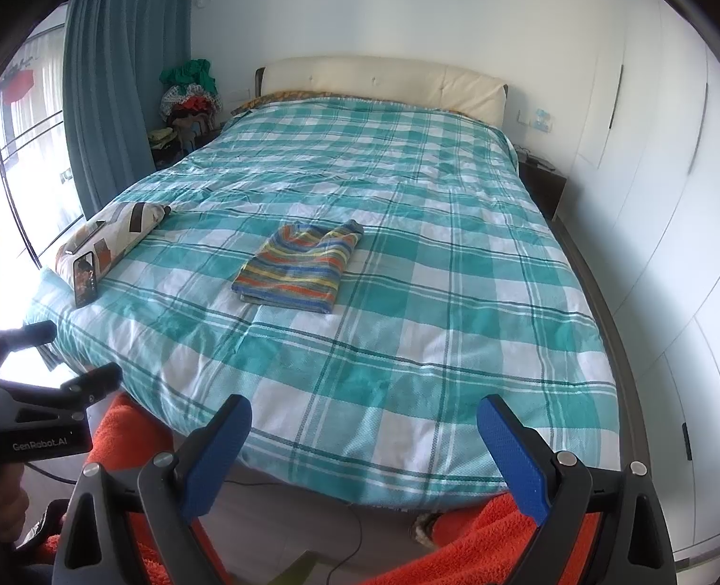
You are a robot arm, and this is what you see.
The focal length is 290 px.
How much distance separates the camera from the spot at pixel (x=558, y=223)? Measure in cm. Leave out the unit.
177.8
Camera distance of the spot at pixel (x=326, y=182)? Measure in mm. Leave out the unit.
905
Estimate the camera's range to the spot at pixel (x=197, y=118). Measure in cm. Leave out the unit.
174.5
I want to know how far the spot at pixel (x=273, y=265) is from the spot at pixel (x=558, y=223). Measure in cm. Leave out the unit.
211.5
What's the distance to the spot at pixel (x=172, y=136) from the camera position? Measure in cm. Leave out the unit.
169.0
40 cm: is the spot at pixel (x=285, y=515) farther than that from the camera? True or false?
true
